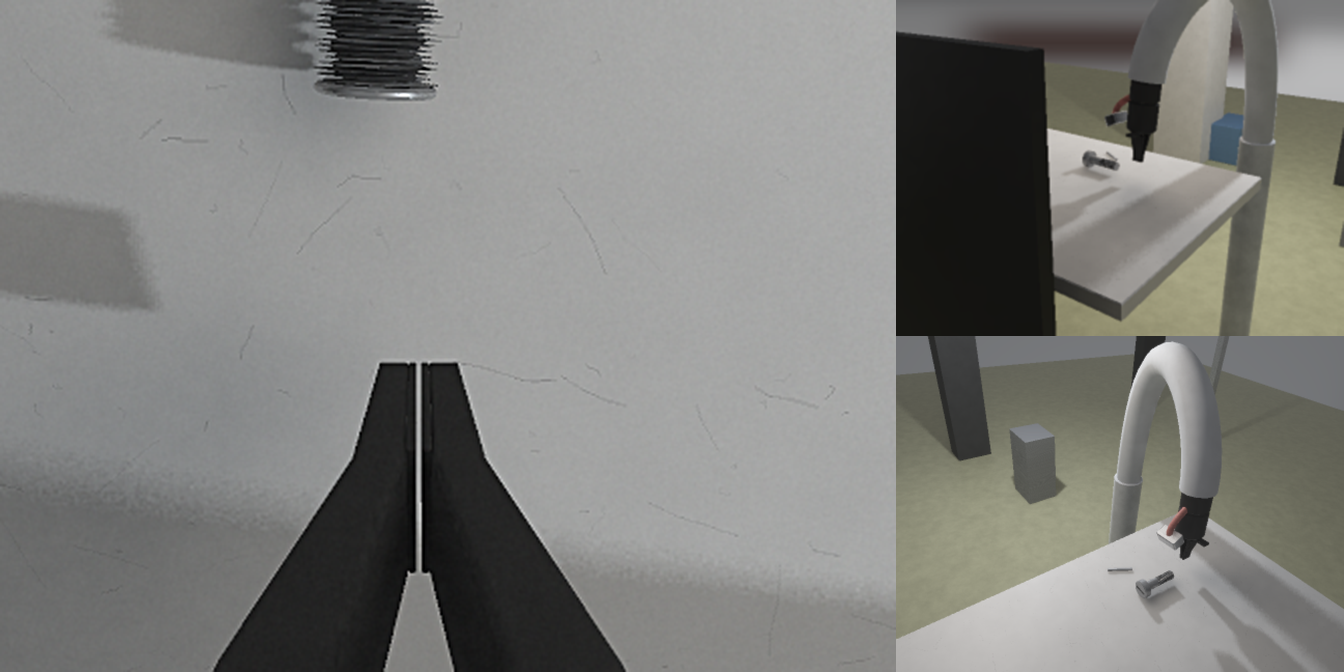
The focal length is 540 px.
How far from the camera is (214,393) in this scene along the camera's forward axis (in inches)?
5.25

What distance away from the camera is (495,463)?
0.14 m

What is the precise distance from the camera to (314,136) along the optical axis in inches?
4.04

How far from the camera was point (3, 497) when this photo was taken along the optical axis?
0.505 ft

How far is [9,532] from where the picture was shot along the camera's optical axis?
0.16m

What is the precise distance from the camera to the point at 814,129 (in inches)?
3.97

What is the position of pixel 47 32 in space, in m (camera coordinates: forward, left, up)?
(0.094, 0.077, 0.058)

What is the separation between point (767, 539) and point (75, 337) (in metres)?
0.18

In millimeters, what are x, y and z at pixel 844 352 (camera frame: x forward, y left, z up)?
(123, -85, -3)

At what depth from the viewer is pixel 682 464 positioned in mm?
139

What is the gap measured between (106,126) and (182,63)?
0.02m

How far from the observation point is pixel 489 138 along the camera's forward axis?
0.10 metres

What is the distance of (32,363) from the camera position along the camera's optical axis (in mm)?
131

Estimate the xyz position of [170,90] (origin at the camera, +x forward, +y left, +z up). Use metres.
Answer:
(0.099, 0.055, 0.049)
